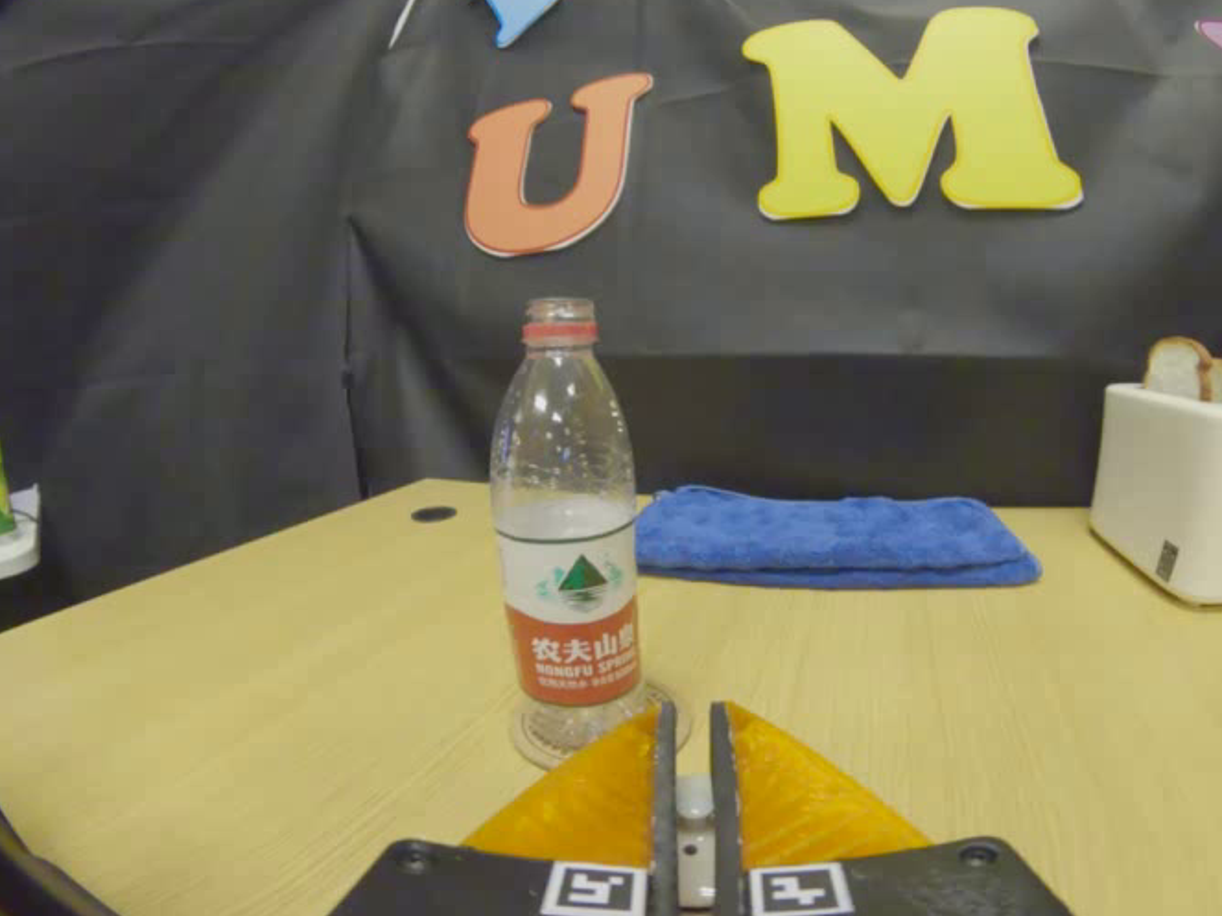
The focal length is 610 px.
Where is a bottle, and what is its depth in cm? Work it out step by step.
Pixel: (564, 454)
Edges: (496, 533), (633, 526)
Size in the image = sqrt((633 - 496)**2 + (533 - 526)**2) = 137 px
Real size ~ 5.4 cm
Depth = focal length * real size / size in the image = 610 * 5.4 / 137 = 24.0 cm
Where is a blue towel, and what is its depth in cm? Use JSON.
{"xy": [712, 537], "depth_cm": 52.3}
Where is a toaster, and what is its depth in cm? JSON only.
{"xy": [1202, 476], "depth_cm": 31.3}
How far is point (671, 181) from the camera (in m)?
0.68
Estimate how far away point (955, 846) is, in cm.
6.8
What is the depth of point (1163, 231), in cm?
41.3
